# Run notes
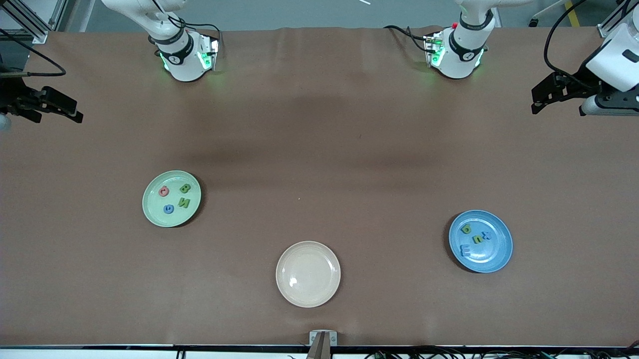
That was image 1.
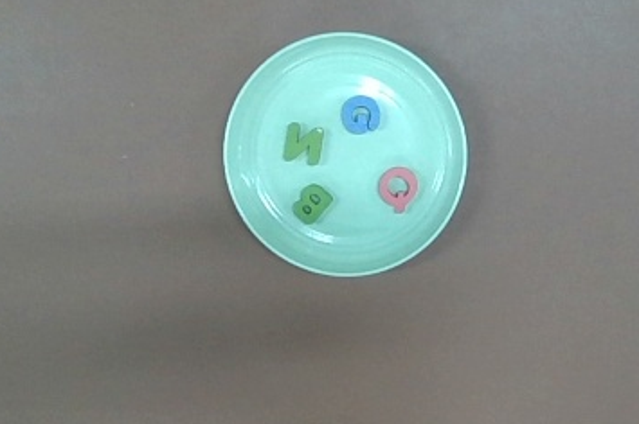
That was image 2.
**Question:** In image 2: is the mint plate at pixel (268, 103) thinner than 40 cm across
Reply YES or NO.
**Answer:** YES

